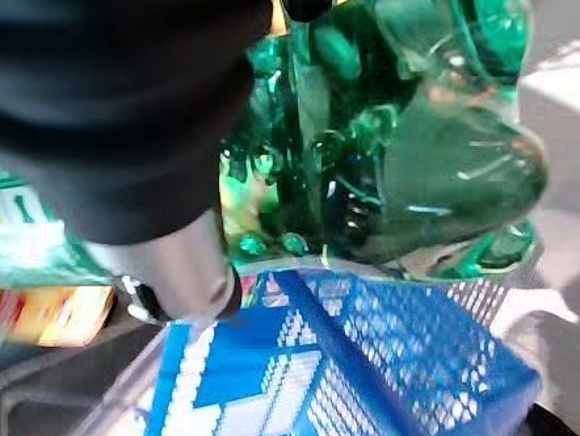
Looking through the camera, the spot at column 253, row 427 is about 48.5cm away.
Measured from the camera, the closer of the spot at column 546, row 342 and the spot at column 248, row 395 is the spot at column 248, row 395.
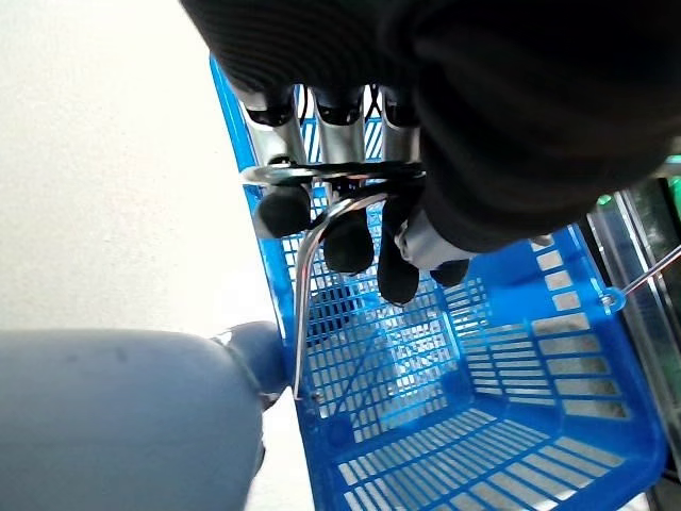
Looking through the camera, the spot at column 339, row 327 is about 41.7cm away.
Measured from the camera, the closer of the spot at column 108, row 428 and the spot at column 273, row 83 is the spot at column 273, row 83.
